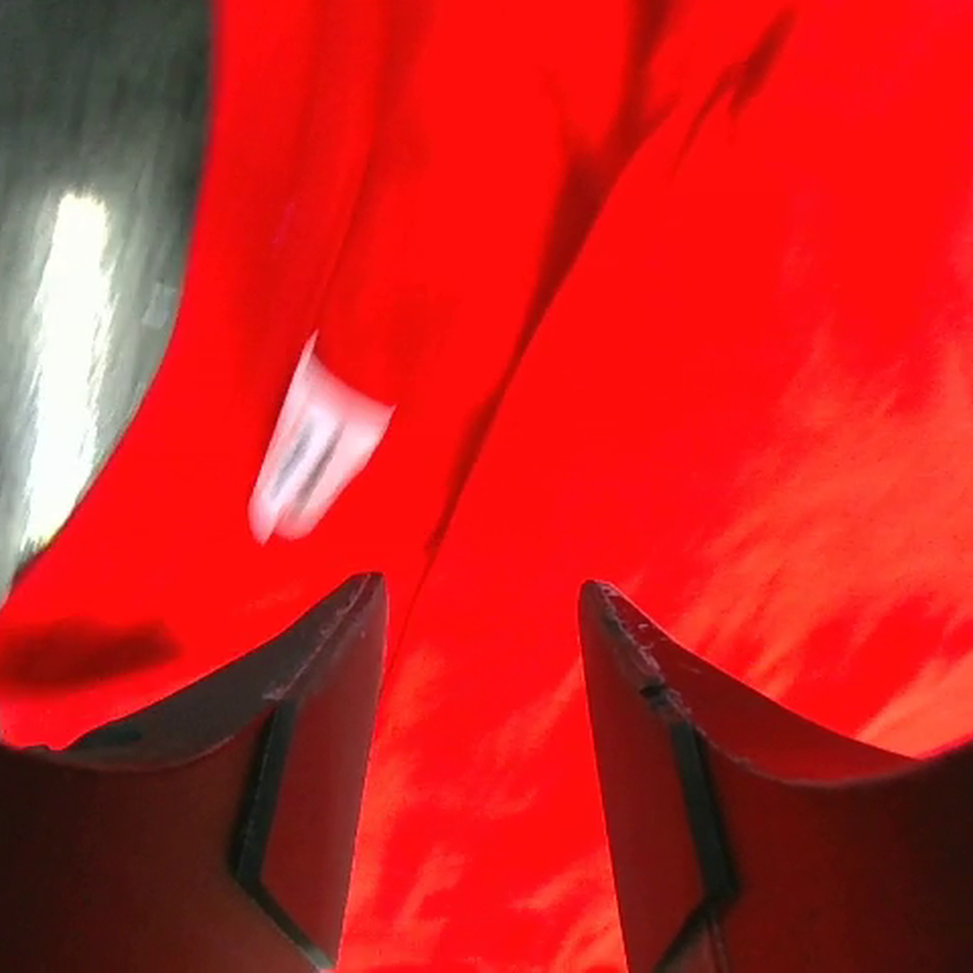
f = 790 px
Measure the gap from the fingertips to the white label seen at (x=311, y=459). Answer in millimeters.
Close to 41 mm.
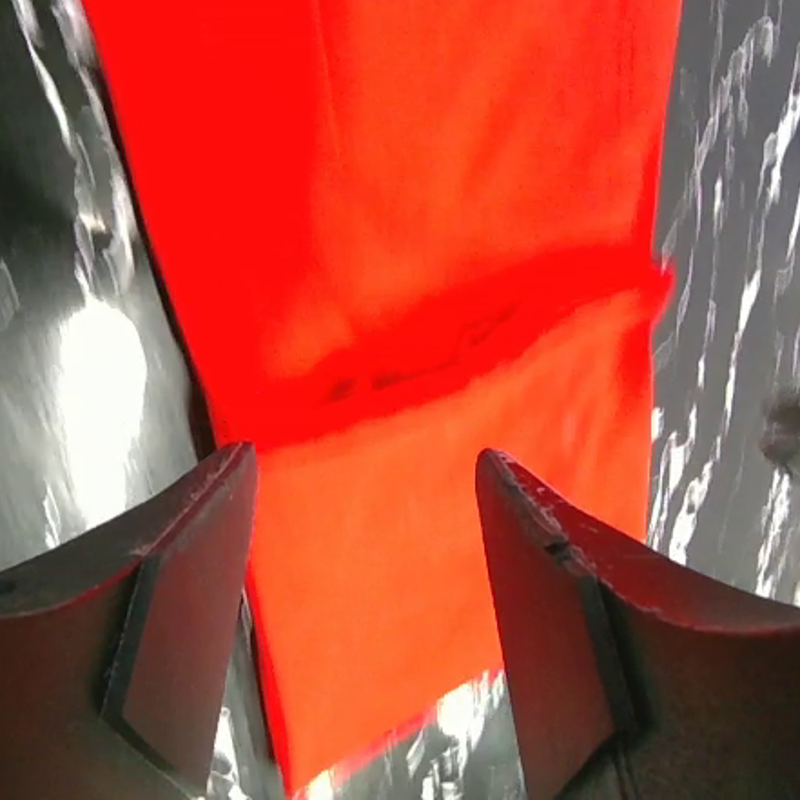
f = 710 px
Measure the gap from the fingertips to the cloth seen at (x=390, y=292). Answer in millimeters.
Close to 120 mm.
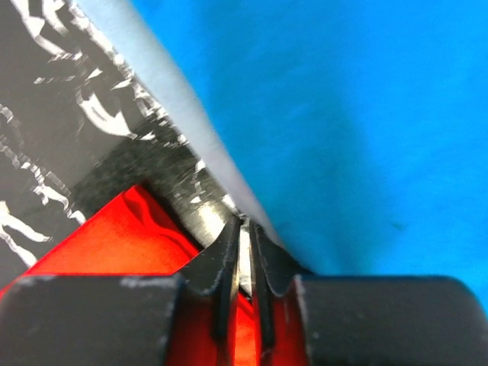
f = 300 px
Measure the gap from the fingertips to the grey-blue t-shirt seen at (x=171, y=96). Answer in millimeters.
Close to 70 mm.
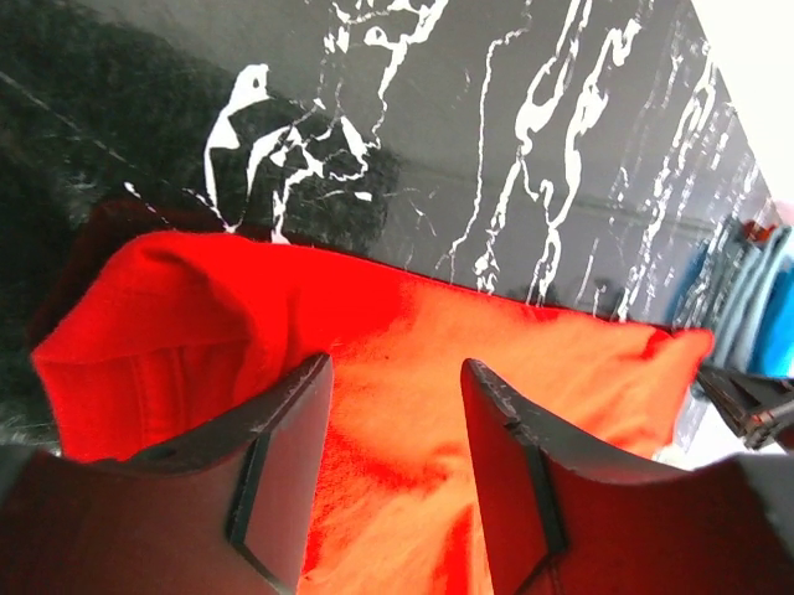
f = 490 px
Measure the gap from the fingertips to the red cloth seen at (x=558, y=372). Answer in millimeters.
Close to 153 mm.
